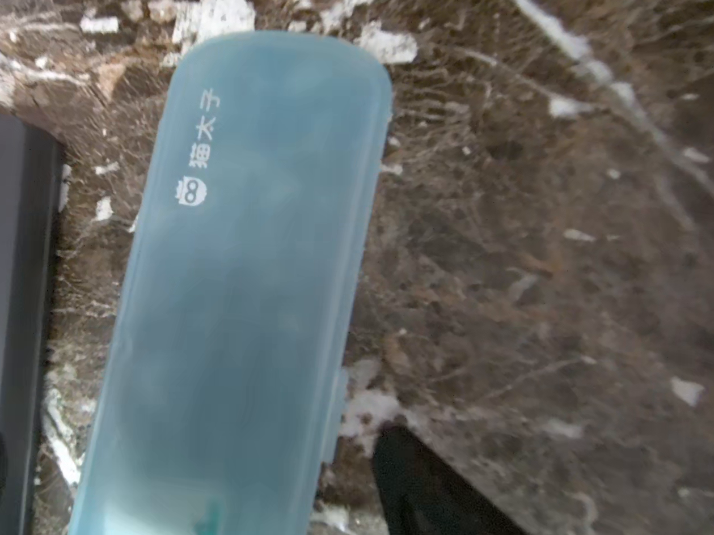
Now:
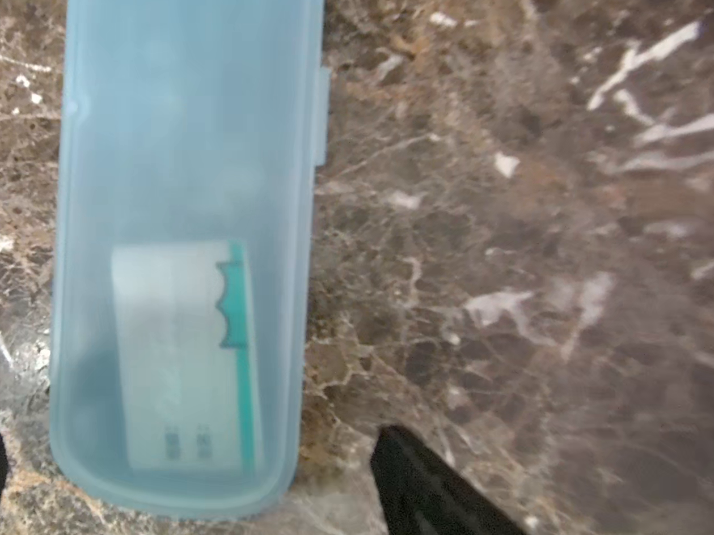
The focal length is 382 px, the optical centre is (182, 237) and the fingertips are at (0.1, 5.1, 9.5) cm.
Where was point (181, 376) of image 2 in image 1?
out of view
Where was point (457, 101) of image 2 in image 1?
[611, 320]
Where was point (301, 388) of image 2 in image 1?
out of view
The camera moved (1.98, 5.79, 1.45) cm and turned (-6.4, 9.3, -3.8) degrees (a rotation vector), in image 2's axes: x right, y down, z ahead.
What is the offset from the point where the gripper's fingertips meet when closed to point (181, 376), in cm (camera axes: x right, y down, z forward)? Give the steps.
Same point in image 1: out of view, so can't triangulate
Depth ≈ 11.0 cm
Right of the camera ≈ 0.0 cm
Down from the camera ≈ 3.7 cm
From the fingertips = (right, down, depth) − fingertips = (0.0, 3.7, 11.0) − (0.1, 5.1, 9.5) = (-0.1, -1.4, 1.5) cm
Between the fingers? no
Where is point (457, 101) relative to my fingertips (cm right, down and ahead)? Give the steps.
Same point in image 1: (611, 320)
Lens distortion: small
Without the rotation = (611, 320) rotated by (6.4, -9.3, 3.8) degrees = (482, 289)
Shift in y = 289 − 101 = 188 px
Pixels from centre = 289 − 237 = 52 px
Depth = (focal length × move down − pixels from centre × move ahead) ÷ shift = (382 × 5.79 − 52 × 1.45) ÷ 188 = (2211.78 − 75.4) ÷ 188 = 2136.38 ÷ 188 = 11.4 cm
Right of the camera ≈ 8.3 cm
Down from the camera ≈ -3.8 cm
From the fingertips = (right, down, depth) − fingertips = (8.3, -3.8, 11.4) − (0.1, 5.1, 9.5) = (8.2, -8.9, 1.9) cm
Between the fingers? no
